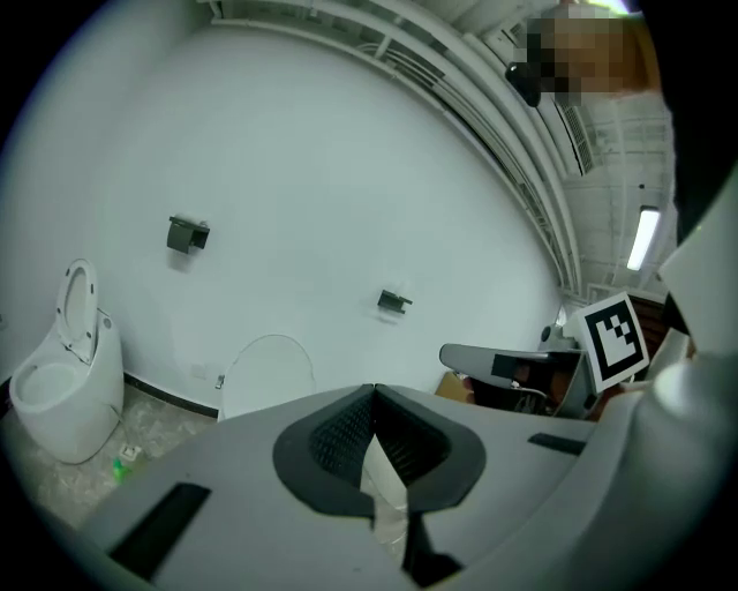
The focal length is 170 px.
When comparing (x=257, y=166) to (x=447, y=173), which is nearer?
(x=257, y=166)

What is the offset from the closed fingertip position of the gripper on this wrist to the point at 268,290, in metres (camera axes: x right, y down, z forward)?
(-0.506, -0.088, 0.667)

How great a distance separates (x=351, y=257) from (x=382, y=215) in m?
0.300

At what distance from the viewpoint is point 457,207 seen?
1.105 metres

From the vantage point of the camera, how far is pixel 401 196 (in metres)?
0.934

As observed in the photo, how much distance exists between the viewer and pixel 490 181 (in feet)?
3.938

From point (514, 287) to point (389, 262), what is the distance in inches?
64.23

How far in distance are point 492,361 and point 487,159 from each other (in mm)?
1771

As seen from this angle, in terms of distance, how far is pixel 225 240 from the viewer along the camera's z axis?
2.140ft

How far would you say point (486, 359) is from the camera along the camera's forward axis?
138 millimetres

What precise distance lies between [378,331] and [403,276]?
0.370m

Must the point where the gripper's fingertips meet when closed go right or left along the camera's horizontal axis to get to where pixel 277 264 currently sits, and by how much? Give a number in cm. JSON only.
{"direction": "left", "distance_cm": 45.5}

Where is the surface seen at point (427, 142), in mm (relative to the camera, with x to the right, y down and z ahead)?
(377, -1039, 913)

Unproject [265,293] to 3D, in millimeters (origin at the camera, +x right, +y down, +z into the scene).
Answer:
(-511, -18, 775)

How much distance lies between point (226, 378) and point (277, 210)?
2.414ft

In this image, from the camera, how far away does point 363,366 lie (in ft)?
3.516

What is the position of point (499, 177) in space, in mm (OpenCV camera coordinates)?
(1221, -1142, 1236)

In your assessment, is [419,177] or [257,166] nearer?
[257,166]

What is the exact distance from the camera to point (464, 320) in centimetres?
136.0

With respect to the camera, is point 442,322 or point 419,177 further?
point 442,322

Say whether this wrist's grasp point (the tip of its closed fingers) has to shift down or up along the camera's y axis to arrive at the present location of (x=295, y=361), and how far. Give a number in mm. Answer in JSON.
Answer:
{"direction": "down", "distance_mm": 188}

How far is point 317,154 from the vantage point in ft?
2.346

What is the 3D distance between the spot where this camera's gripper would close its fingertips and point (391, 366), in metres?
1.136

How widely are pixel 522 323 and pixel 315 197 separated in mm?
2736

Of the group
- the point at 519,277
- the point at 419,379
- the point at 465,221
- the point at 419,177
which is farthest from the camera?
the point at 519,277

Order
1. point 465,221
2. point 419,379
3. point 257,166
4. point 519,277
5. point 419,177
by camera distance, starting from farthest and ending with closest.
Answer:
point 519,277
point 419,379
point 465,221
point 419,177
point 257,166

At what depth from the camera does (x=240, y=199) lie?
636mm
